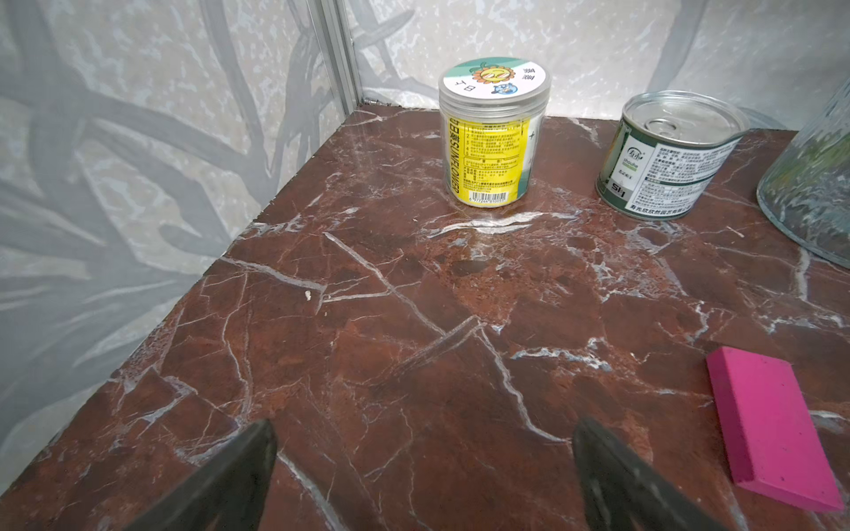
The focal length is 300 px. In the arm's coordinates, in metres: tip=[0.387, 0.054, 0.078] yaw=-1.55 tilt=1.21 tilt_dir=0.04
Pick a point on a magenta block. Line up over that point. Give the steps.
Magenta block: pixel (766, 469)
Where the gripper would land: (433, 475)
Offset right in the picture ≈ 0.143 m
Offset up in the picture ≈ -0.003 m
Picture right, in the arm's axes = (cos(yaw), sin(yaw)) = (cos(-1.55), sin(-1.55)) = (0.021, -1.000)
Picture up, in the arm's axes = (-sin(yaw), cos(yaw)) = (1.000, 0.021)
Move = offset right × picture right + offset up × picture up = 0.143 × (0.021, -1.000) + (-0.003) × (1.000, 0.021) = (0.000, -0.143) m
New position = tip + move = (0.387, 0.054) + (0.000, -0.143) = (0.387, -0.089) m
Distance to move = √(0.000² + (-0.143)²) = 0.143 m
Lined up already (within 0.02 m)? 0.143 ≥ 0.02, so no
